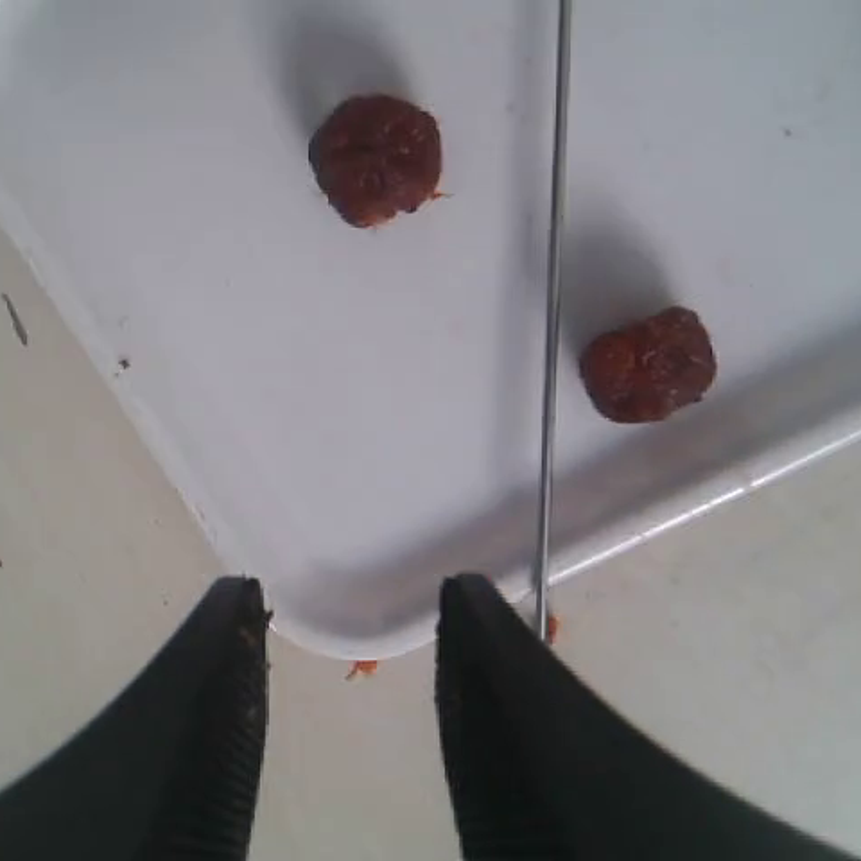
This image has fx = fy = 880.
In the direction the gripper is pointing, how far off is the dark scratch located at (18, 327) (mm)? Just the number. 123
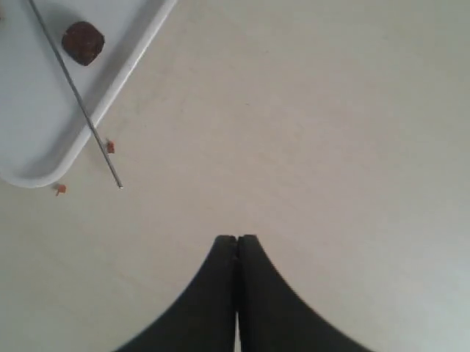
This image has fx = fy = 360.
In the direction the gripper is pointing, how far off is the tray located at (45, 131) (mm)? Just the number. 148
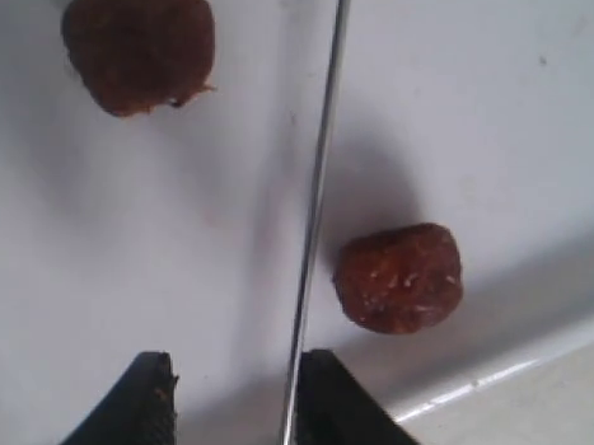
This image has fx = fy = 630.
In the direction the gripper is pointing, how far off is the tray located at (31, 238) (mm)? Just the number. 30
